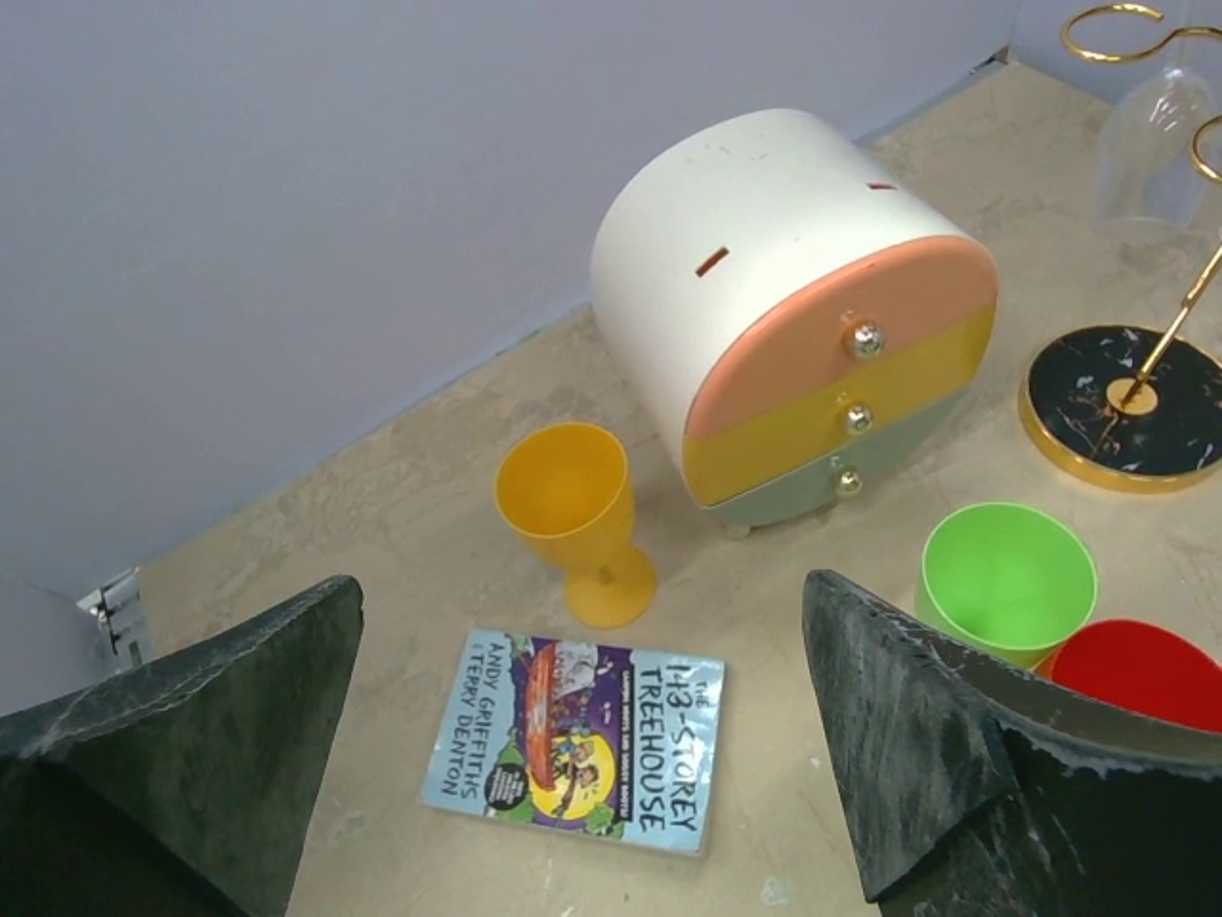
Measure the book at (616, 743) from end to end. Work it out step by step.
Real size ≈ 19.7 cm
Opposite edges: (444, 716), (714, 759)
Apparent size = √((714 − 444)² + (759 − 716)²) = 273 px
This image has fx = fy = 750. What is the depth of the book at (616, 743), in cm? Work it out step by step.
Distance = focal length × real size / apparent size = 750 × 19.7 / 273 = 54.1 cm
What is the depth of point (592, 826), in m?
0.481
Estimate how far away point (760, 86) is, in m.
0.740
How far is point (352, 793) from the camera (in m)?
0.545
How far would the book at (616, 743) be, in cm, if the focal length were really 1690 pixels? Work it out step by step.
Distance = focal length × real size / apparent size = 1690 × 19.7 / 273 = 122.0 cm
